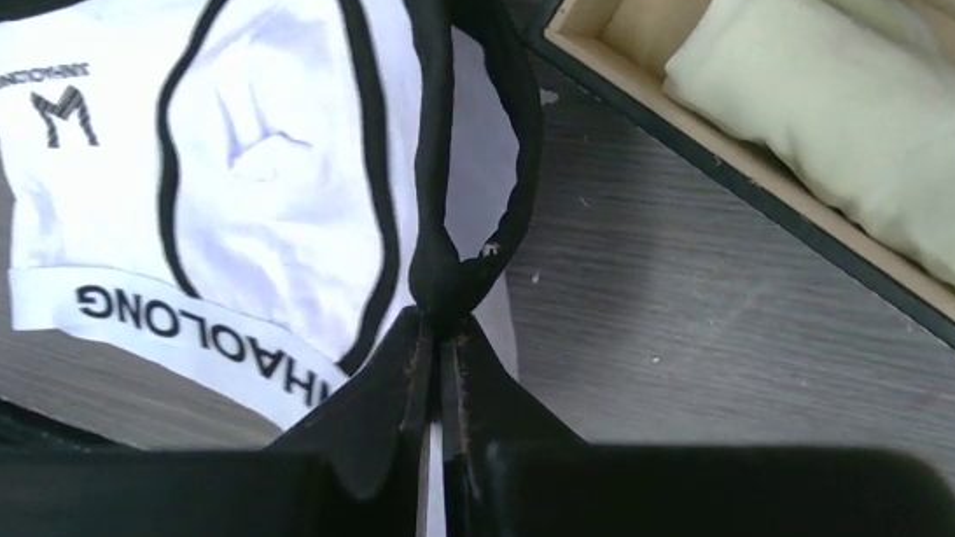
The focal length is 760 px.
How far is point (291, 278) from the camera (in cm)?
28.3
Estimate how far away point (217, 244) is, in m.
0.301
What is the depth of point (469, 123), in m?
0.215
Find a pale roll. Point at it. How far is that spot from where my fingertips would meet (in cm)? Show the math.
Where the fingertips would meet: at (433, 325), depth ≈ 14.9 cm
Pale roll: at (889, 163), depth ≈ 17.6 cm
Forward = object depth - fingertip depth = 17.6 - 14.9 = 2.7 cm
Right of the fingertips ≈ 10.6 cm
Down from the fingertips ≈ -3.4 cm
Straight-line distance = √(forward² + right² + down²) = √(2.7² + 10.6² + (-3.4)²) = 11.5 cm
